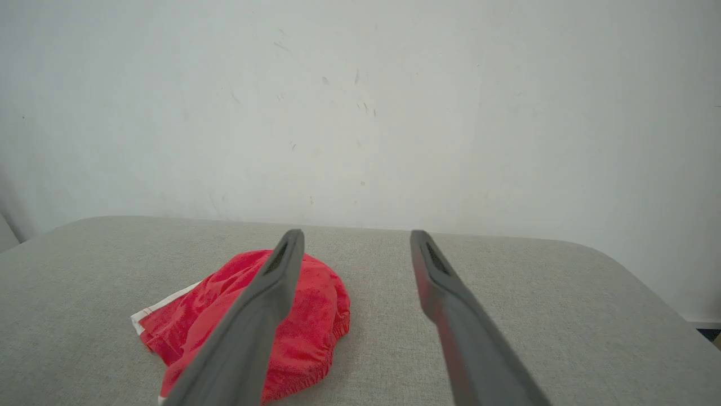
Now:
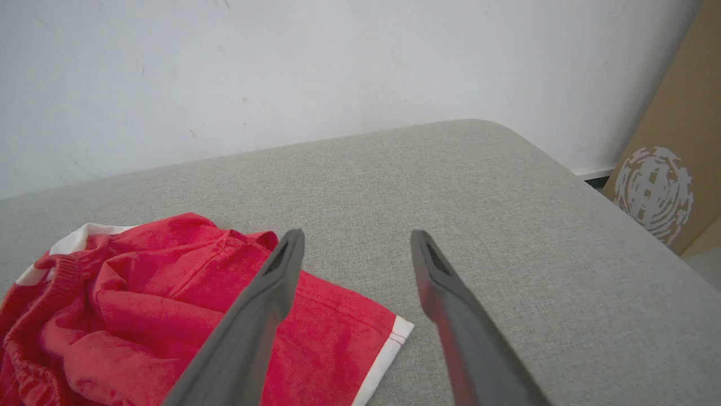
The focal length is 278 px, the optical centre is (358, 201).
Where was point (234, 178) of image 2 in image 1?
[355, 254]
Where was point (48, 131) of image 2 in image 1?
[203, 173]
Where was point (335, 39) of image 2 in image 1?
[453, 150]
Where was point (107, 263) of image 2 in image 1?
hidden
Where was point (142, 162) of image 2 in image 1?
[262, 213]
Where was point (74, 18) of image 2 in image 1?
[258, 101]
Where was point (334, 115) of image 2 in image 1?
[434, 210]
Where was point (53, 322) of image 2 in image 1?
hidden
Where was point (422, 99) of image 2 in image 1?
[522, 212]
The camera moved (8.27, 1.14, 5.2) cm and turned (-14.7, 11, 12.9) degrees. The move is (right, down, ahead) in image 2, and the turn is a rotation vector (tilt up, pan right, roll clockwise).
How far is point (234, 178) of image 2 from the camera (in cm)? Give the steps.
Same point in image 1: (355, 254)
Lens distortion: small
Corrected for the turn = (355, 254) rotated by (14.7, -11, -12.9) degrees = (305, 188)
Parallax in x = 305 − 234 = 71 px
Pixels from centre = 305 − 358 = -53 px
Depth = (focal length × move right − pixels from centre × move ahead) ÷ parallax = (278 × 8.27 − (-53) × 5.2) ÷ 71 = (2299.06 − (-275.6)) ÷ 71 = 2574.66 ÷ 71 = 36.3 cm
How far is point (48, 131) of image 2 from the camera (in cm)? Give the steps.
Same point in image 1: (203, 173)
Lens distortion: too large to triangulate
Depth ≈ 51.0 cm
